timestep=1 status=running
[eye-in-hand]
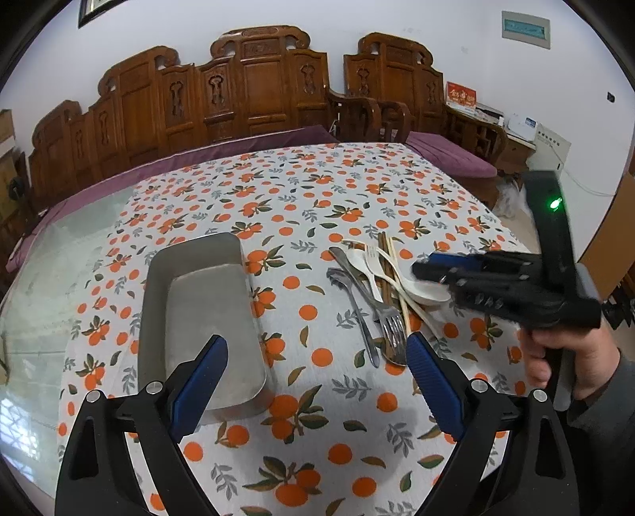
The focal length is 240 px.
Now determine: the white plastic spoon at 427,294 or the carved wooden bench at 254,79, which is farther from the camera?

carved wooden bench

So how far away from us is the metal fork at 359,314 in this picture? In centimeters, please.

27.5

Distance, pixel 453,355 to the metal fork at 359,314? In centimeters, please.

12.2

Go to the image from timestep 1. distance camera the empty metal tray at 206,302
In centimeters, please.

27.9

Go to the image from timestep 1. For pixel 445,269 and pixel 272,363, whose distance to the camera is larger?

pixel 272,363

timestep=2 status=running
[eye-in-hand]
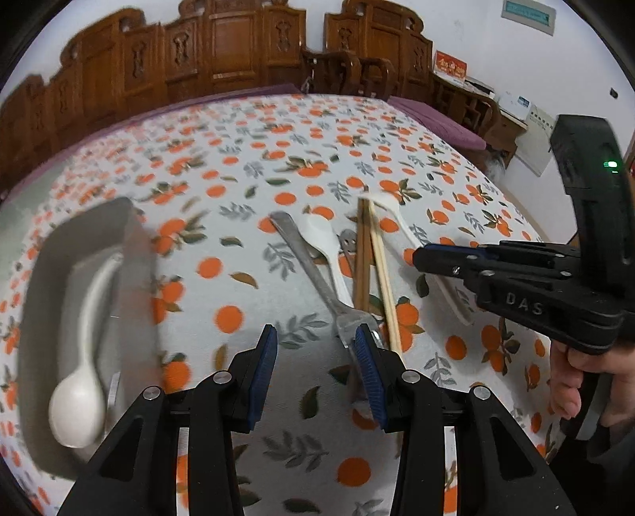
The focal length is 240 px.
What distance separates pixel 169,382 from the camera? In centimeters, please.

12.8

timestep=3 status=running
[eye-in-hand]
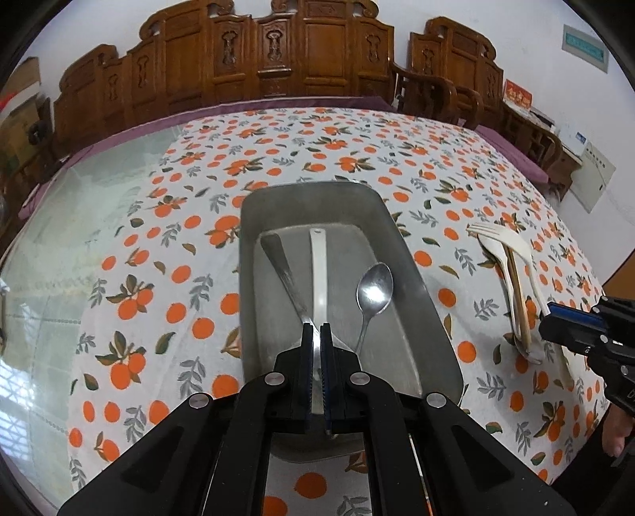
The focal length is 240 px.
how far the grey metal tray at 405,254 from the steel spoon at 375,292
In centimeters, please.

3.8

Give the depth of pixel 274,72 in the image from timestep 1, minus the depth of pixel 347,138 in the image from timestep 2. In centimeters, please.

59.9

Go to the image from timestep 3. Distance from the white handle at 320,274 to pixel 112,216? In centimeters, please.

33.1

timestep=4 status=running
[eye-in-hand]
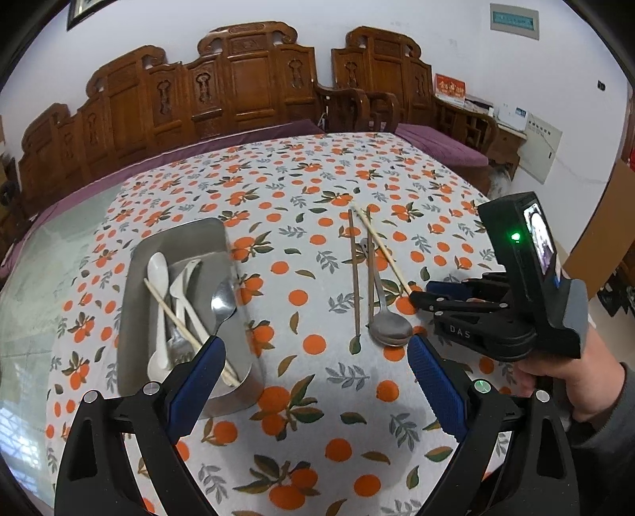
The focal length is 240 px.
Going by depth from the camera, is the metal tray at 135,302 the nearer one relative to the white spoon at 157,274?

yes

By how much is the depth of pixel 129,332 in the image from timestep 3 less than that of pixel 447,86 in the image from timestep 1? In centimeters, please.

95.6

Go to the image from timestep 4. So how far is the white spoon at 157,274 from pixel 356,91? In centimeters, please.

82.3

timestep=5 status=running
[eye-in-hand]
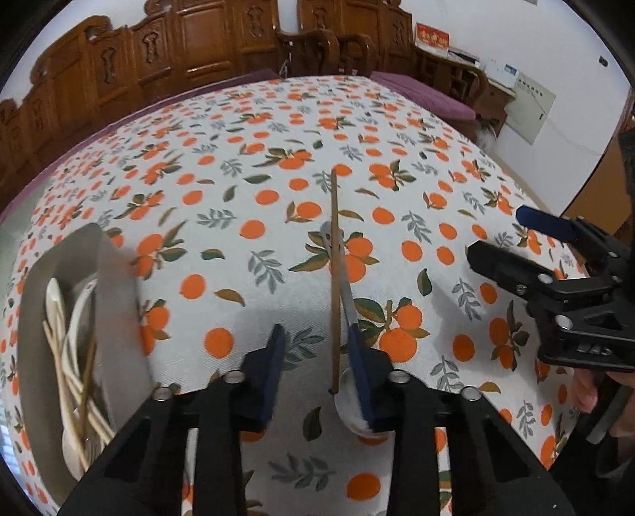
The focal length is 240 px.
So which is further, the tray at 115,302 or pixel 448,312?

pixel 448,312

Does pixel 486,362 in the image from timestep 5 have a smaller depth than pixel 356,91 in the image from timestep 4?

yes

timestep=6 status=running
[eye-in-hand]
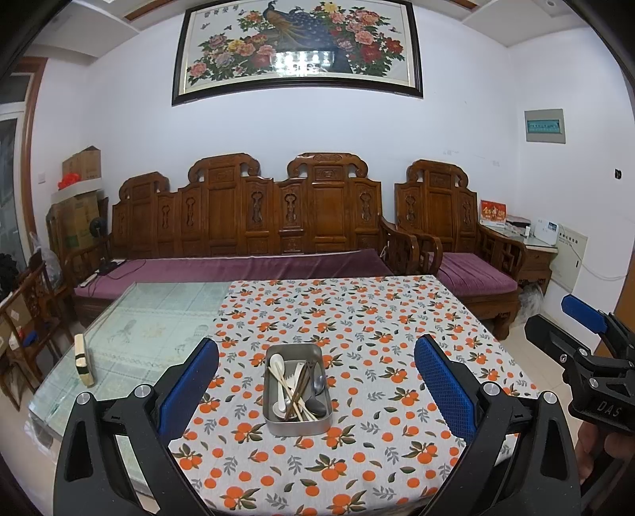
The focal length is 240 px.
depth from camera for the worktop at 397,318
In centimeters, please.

71.3

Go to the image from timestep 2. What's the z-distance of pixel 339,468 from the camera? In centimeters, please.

11.0

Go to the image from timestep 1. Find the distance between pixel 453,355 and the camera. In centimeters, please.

23.4

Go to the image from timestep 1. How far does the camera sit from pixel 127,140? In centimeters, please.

89.2

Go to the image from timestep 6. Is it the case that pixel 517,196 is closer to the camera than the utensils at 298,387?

no

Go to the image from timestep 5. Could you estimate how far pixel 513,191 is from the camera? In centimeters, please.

27.4

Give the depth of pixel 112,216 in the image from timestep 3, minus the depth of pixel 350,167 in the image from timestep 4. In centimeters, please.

-21.5

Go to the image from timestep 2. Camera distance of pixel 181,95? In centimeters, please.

77.7

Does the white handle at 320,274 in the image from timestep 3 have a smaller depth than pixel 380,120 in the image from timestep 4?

yes

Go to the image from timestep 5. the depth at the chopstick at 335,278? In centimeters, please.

17.3

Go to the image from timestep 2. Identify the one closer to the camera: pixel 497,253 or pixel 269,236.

pixel 497,253

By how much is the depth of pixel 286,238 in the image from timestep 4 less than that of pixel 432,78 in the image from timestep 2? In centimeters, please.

69.1

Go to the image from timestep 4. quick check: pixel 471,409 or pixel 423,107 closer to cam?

pixel 471,409

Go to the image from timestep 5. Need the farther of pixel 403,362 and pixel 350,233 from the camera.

pixel 350,233

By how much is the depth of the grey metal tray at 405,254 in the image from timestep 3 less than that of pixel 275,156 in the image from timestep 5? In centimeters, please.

8.0

